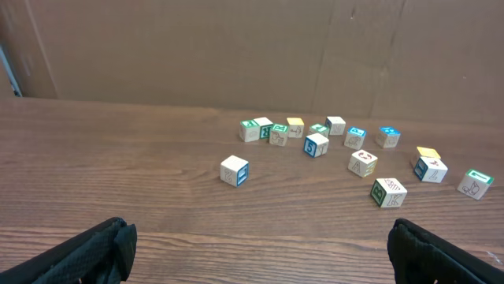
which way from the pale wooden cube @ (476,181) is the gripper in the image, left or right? left
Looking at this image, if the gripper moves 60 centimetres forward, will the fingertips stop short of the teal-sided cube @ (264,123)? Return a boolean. false
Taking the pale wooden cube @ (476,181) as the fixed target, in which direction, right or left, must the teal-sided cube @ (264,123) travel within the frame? right
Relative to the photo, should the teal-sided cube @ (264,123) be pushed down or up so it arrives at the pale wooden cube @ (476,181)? down
